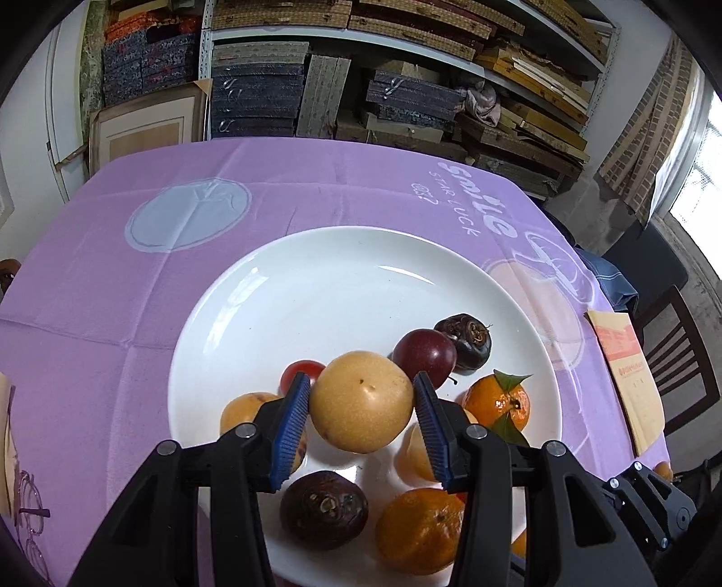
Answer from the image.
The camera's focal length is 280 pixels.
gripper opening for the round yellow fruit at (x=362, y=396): 4.0 cm
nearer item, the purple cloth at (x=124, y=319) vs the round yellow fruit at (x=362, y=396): The round yellow fruit
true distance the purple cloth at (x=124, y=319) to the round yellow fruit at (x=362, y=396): 21.2 cm
